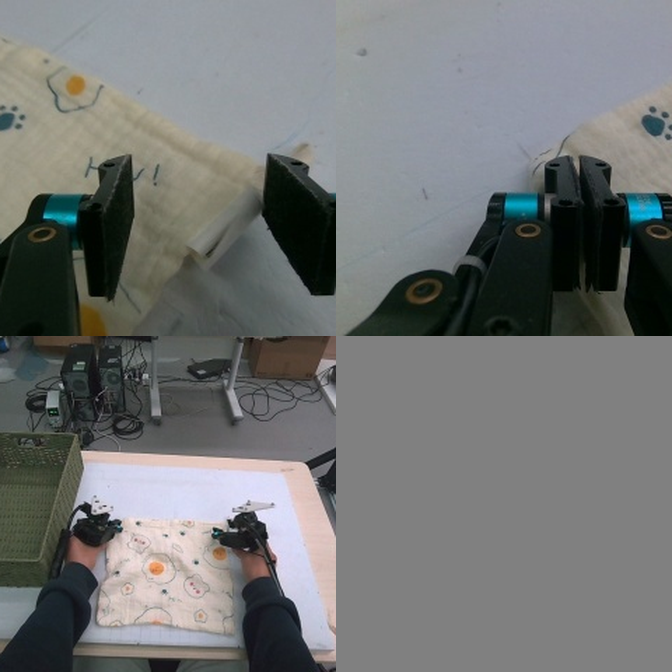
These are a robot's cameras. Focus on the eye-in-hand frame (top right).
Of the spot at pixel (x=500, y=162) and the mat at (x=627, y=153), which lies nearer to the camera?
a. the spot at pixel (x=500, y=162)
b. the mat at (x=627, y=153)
b
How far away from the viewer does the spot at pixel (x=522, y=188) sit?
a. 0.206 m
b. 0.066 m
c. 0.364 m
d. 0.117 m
d
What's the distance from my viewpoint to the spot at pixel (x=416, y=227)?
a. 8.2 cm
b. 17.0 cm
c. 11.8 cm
c
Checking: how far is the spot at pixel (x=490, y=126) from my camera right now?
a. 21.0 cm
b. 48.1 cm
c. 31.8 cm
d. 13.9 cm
d
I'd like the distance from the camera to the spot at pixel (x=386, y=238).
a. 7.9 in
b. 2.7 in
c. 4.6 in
c
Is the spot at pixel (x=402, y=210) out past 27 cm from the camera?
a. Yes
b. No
b
